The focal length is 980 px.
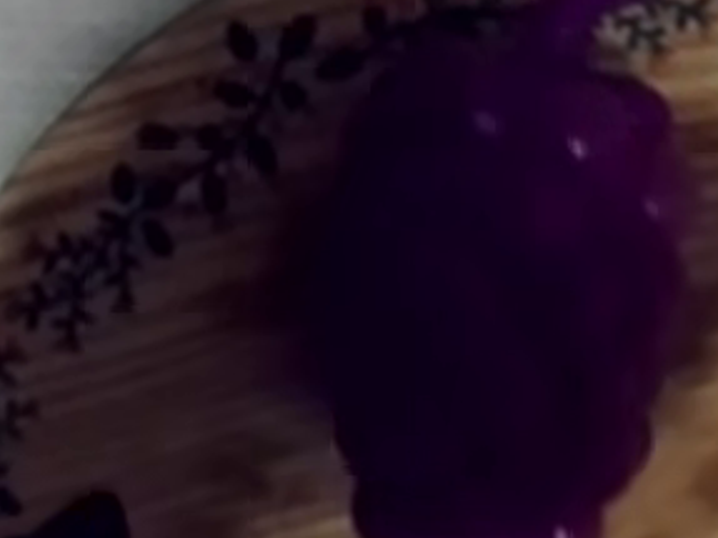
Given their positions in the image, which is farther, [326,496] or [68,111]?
[326,496]

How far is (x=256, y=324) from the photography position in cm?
18.4

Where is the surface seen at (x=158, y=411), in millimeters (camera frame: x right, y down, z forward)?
(-39, 27, 186)

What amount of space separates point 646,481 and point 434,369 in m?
0.082

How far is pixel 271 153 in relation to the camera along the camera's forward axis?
0.176 metres

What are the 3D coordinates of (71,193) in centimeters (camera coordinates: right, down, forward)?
(-5.3, -1.4, 17.3)

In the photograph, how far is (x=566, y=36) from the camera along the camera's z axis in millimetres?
147

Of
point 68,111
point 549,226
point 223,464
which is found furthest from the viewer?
point 223,464

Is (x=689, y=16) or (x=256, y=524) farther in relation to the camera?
(x=256, y=524)

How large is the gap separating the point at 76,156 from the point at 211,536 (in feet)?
0.268

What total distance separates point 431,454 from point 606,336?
3.3 cm

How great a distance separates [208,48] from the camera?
0.170m

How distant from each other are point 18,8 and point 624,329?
0.403 ft

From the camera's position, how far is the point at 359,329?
0.153m

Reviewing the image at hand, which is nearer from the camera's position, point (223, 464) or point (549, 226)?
point (549, 226)

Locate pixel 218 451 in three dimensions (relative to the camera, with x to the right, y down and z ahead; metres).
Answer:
(-0.028, 0.036, 0.190)

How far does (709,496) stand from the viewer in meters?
0.203

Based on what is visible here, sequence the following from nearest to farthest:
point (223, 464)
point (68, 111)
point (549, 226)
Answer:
point (549, 226), point (68, 111), point (223, 464)

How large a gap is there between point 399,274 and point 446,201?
0.52 inches

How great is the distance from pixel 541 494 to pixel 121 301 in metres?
0.085

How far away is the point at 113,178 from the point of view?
0.569 ft

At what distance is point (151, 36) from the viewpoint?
169 mm

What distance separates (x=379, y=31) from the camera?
17.2 cm
